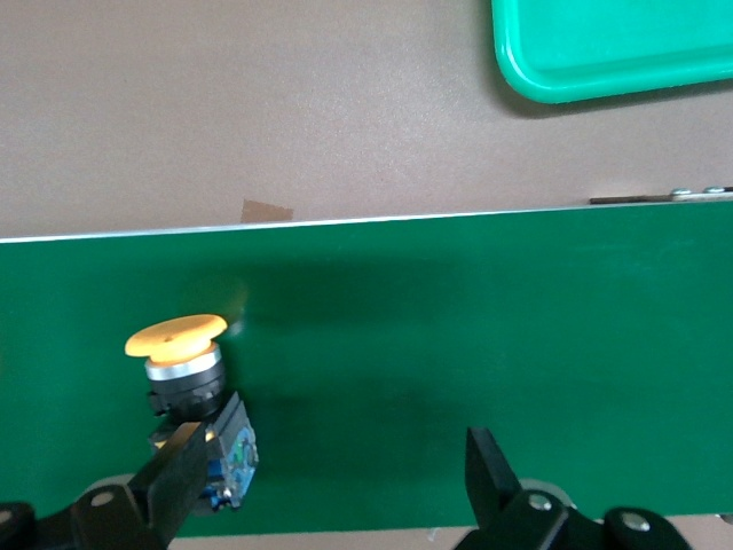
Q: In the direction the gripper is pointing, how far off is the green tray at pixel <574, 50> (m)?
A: 0.094m
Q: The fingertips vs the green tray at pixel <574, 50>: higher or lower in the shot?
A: lower
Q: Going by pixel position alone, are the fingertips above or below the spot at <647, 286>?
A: below
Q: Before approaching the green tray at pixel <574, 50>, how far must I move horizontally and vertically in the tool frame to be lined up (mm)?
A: 123mm right / 173mm up
